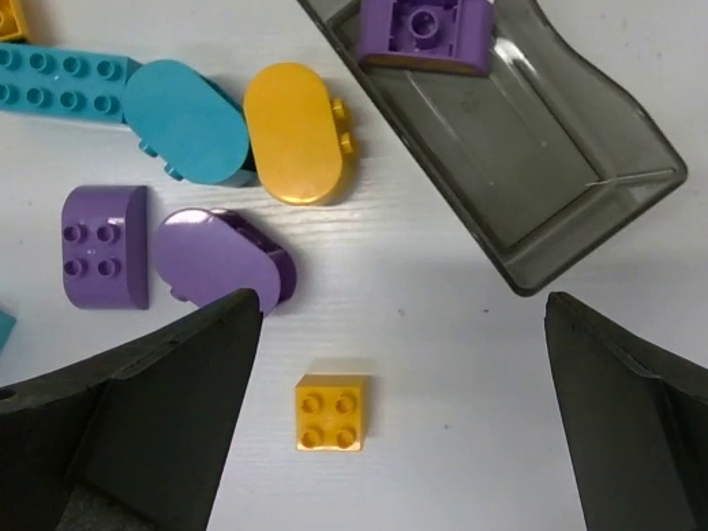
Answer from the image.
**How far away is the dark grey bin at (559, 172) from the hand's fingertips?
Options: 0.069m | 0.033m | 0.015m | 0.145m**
0.145m

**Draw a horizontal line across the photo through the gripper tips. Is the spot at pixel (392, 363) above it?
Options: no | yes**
no

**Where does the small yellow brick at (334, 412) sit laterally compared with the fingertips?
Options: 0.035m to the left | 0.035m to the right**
0.035m to the left

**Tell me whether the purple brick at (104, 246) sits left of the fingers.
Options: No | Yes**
Yes

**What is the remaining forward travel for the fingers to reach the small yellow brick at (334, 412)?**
0.016m

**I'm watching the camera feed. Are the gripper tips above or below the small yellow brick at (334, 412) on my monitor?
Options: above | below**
above

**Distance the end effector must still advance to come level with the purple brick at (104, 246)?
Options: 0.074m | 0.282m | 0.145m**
0.074m

